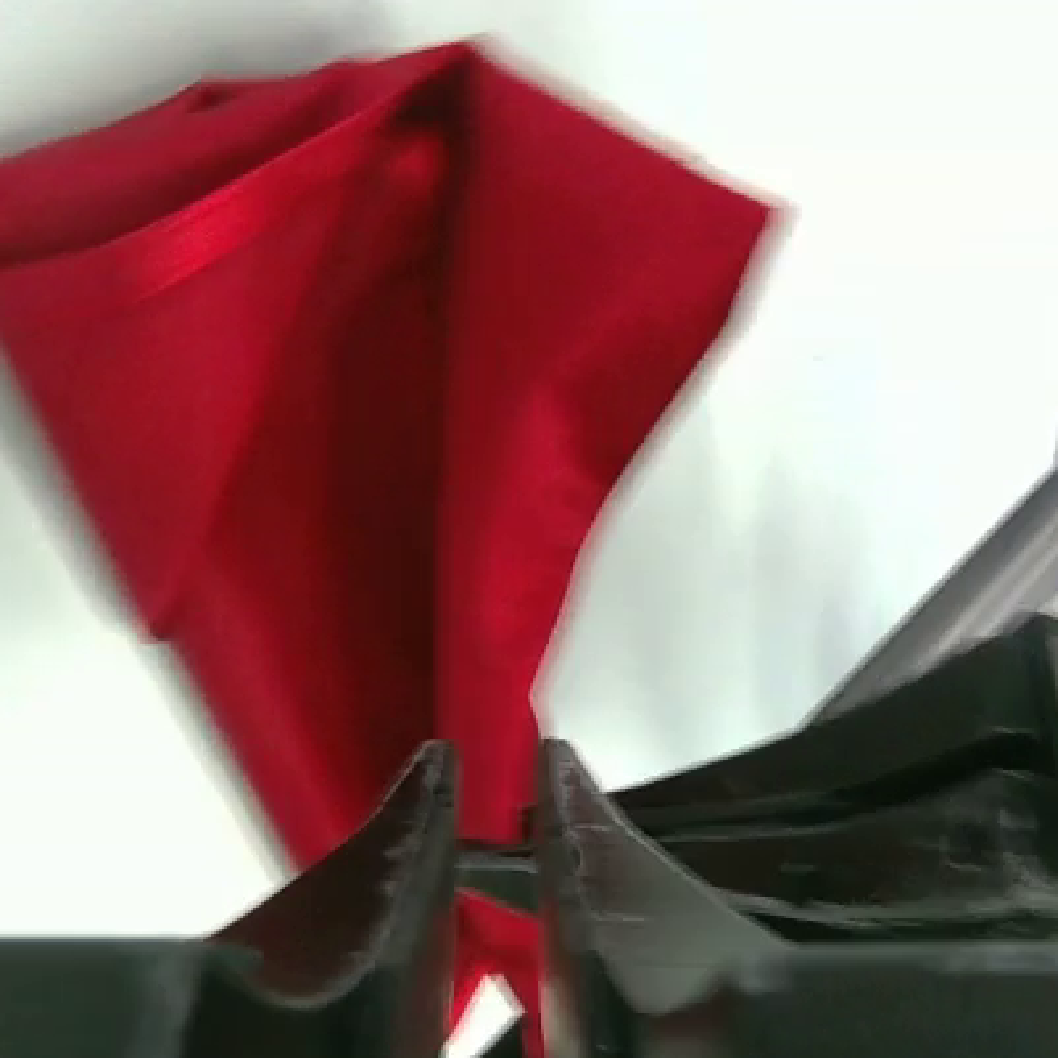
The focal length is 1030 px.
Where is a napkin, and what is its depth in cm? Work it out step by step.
Pixel: (365, 397)
Endpoints: (104, 546), (712, 345)
Size in the image = √((712 - 104)² + (546 - 345)²) = 640 px
True size ≈ 10.9 cm
Depth = focal length · true size / size in the image = 1030 · 10.9 / 640 = 17.5 cm
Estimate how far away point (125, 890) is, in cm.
21.3
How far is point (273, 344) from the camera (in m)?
0.180
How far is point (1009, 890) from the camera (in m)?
0.159
